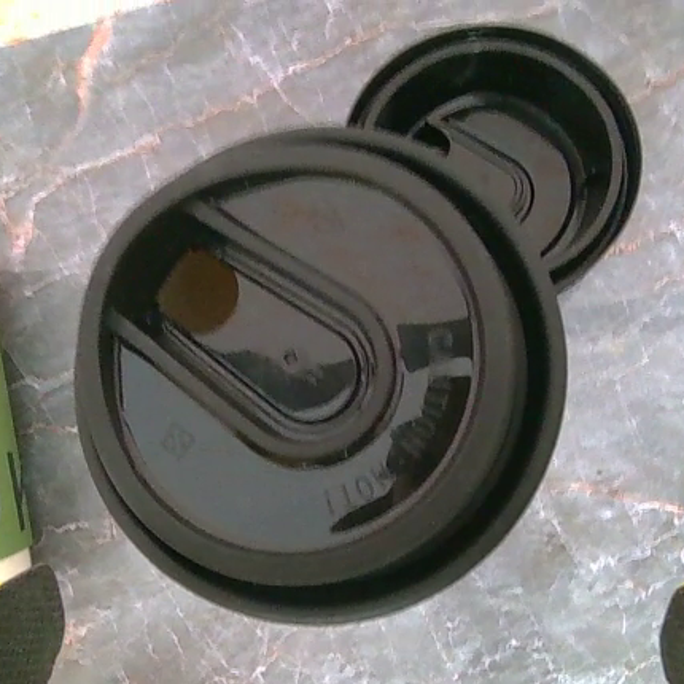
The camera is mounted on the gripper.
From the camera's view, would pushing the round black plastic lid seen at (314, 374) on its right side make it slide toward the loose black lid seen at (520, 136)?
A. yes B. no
B
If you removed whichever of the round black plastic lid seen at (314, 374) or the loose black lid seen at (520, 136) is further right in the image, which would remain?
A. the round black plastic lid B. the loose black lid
A
